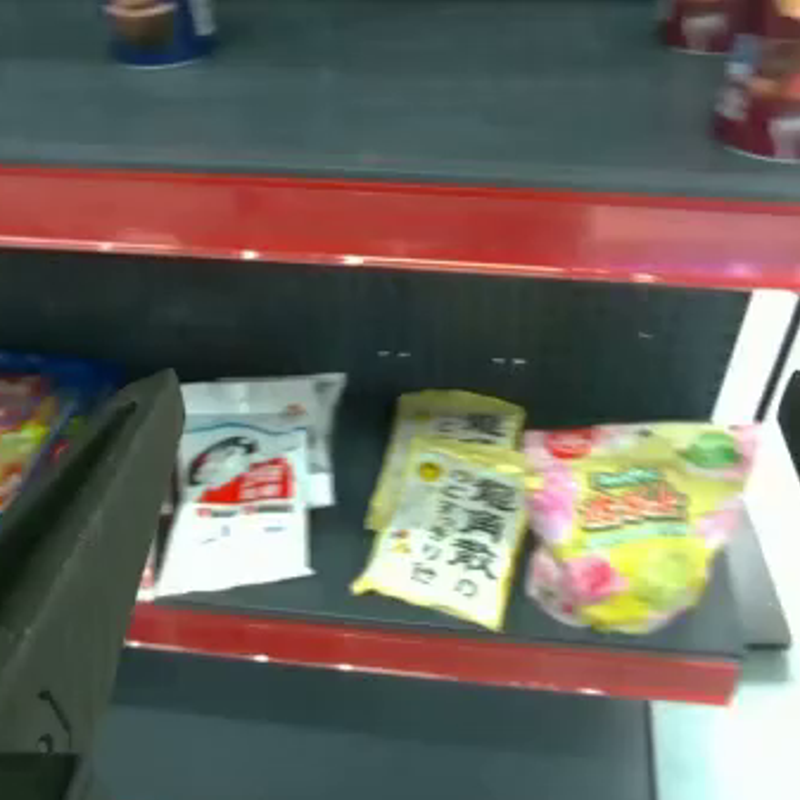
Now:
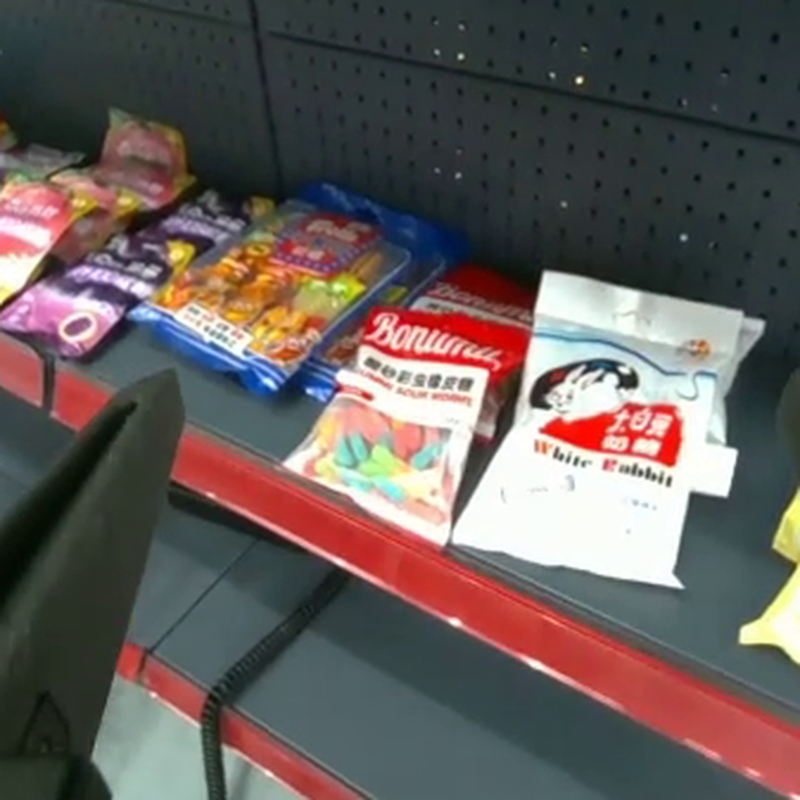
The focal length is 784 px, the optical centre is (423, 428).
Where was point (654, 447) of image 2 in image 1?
[274, 489]
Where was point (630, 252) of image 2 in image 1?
[244, 347]
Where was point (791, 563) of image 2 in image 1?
[375, 533]
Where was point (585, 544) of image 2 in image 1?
[246, 567]
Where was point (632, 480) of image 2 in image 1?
[266, 515]
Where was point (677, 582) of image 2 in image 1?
[311, 570]
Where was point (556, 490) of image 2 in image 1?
[218, 538]
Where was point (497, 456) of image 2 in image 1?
[175, 528]
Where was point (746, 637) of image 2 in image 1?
[355, 590]
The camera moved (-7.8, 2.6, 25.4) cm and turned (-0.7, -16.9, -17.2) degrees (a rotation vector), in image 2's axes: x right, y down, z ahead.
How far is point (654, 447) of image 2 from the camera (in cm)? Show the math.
In image 1: (274, 489)
Lens distortion: small
With the camera's turn undone = (274, 489) rotated by (0.7, 16.9, 17.2) degrees = (494, 467)
Parallax in x = 494 − 654 = -160 px
Pixels from centre = 494 − 423 = 71 px
Depth = (focal length × move right − pixels from centre × move ahead) ÷ parallax = (784 × (-7.8) − 71 × 25.4) ÷ (-160) = (-6115.2 − 1803.4) ÷ (-160) = -7918.6 ÷ (-160) = 49.5 cm
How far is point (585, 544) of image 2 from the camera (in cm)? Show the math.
In image 1: (246, 567)
Lens distortion: small
With the camera's turn undone = (246, 567) rotated by (0.7, 16.9, 17.2) degrees = (446, 531)
Parallax in x = 446 − 585 = -139 px
Pixels from centre = 446 − 423 = 23 px
Depth = (focal length × move right − pixels from centre × move ahead) ÷ parallax = (784 × (-7.8) − 23 × 25.4) ÷ (-139) = (-6115.2 − 584.2) ÷ (-139) = -6699.4 ÷ (-139) = 48.2 cm
